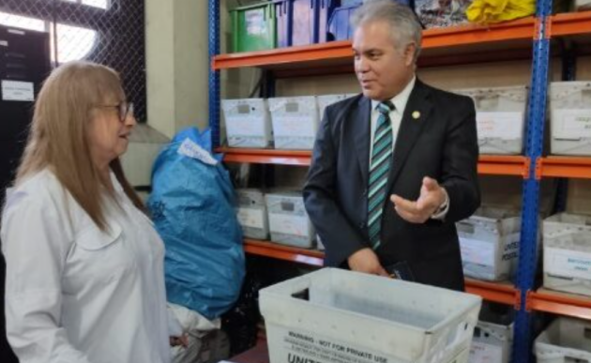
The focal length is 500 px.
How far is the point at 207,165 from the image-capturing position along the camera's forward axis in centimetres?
272

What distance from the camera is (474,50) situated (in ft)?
8.43

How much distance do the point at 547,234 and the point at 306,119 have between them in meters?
1.25

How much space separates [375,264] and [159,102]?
216 cm

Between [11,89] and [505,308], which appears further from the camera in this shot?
[505,308]

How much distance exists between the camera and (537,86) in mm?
1982

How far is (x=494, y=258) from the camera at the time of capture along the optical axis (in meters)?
2.12

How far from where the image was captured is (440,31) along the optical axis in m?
2.18

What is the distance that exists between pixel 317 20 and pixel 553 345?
1.90 meters

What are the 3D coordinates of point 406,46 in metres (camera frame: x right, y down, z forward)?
(0.31, -0.37, 1.37)

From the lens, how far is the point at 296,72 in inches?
131

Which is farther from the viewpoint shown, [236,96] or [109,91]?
[236,96]

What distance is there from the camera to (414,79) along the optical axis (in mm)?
1470

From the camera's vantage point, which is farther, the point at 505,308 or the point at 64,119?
the point at 505,308

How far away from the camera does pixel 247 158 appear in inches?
113

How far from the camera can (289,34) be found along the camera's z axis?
108 inches

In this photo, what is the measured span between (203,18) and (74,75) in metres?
2.12

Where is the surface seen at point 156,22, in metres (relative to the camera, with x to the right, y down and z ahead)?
(-0.83, -0.95, 2.98)

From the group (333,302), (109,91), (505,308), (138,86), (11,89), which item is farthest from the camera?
(138,86)

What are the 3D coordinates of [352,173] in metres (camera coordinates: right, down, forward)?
(0.16, -0.02, 1.42)

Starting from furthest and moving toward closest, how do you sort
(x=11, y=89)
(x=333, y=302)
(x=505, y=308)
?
(x=505, y=308) > (x=11, y=89) > (x=333, y=302)

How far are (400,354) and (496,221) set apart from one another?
1.64 meters

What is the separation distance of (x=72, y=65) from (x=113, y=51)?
6.30 ft
